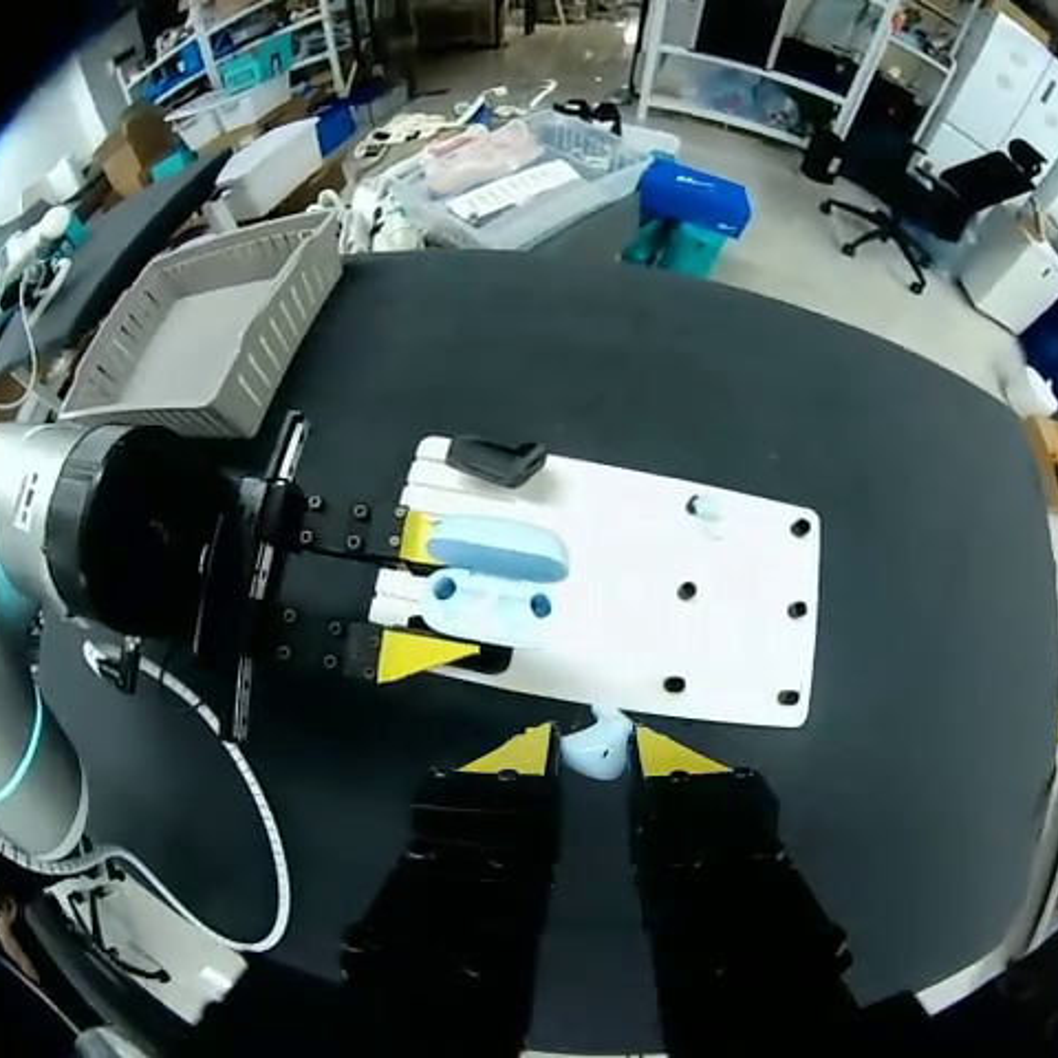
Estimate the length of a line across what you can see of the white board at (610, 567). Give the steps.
Real span ≈ 15.6 cm
Opposite edges: (588, 702), (626, 471)
Span in pixels = √((626 - 588)² + (702 - 471)²) = 234 px
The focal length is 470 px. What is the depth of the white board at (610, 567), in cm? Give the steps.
Distance from the camera = focal length · real span / span in pixels = 470 · 15.6 / 234 = 31.3 cm
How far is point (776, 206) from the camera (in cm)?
166.7
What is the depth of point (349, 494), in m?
0.309
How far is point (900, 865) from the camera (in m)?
0.258
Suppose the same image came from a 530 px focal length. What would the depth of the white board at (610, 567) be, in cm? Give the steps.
Distance from the camera = focal length · real span / span in pixels = 530 · 15.6 / 234 = 35.3 cm
